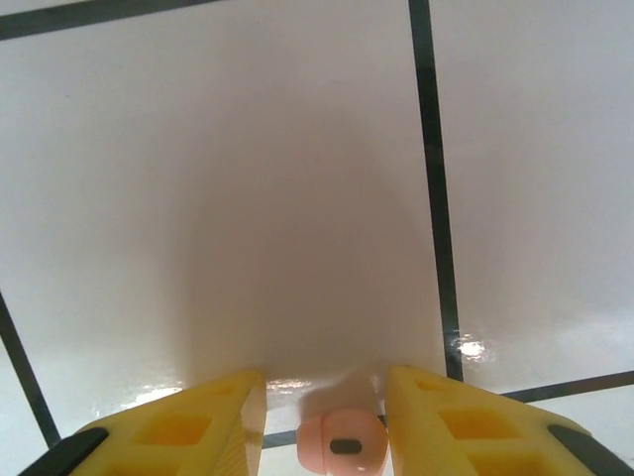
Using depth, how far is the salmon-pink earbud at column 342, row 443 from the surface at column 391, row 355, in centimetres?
About 2.3 cm

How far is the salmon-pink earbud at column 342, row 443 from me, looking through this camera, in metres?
About 0.088 m

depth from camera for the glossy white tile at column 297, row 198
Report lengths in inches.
About 3.2 in

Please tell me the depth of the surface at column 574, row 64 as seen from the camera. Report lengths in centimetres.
About 7.7 cm

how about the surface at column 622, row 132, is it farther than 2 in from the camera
Yes

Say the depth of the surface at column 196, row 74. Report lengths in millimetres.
About 75 mm

